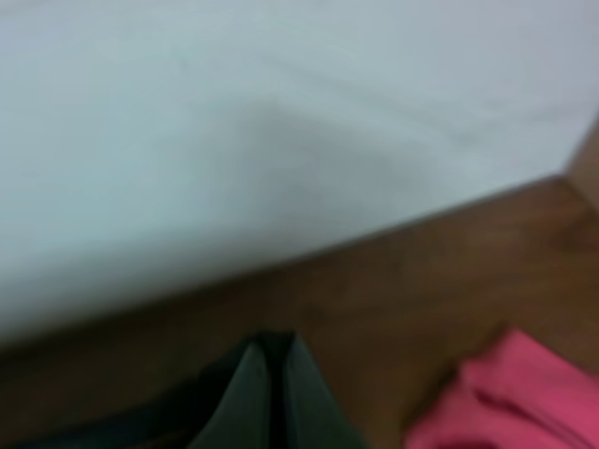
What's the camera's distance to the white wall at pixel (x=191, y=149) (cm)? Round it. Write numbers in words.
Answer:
thirty-three centimetres
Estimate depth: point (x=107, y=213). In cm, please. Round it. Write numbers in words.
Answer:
thirty-five centimetres
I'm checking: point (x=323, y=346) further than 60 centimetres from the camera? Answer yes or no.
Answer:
no
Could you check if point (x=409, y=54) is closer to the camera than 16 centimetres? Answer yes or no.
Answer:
no
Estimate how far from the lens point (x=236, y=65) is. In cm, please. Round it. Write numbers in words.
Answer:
twenty-nine centimetres
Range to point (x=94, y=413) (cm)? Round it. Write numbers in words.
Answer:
forty-two centimetres
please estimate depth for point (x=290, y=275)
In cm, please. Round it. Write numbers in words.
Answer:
fifty centimetres
